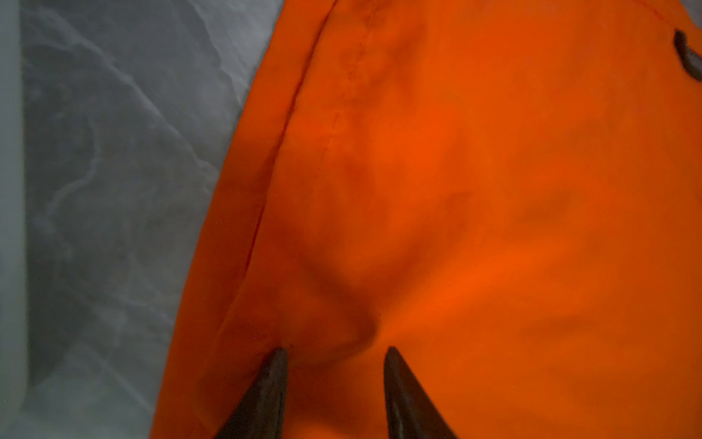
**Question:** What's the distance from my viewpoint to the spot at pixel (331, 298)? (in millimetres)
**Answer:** It's about 103 millimetres away.

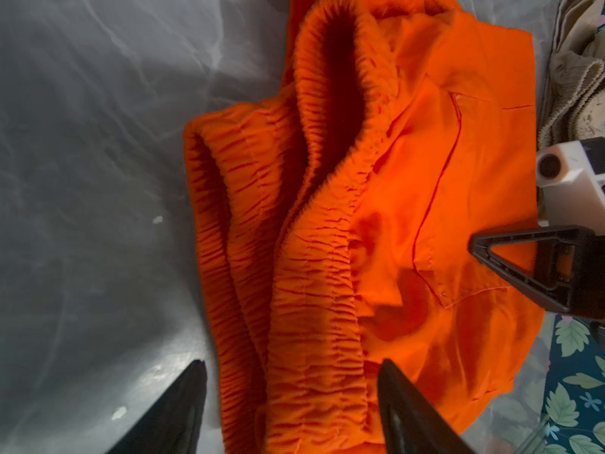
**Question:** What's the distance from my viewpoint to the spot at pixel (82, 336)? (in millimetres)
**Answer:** It's about 89 millimetres away.

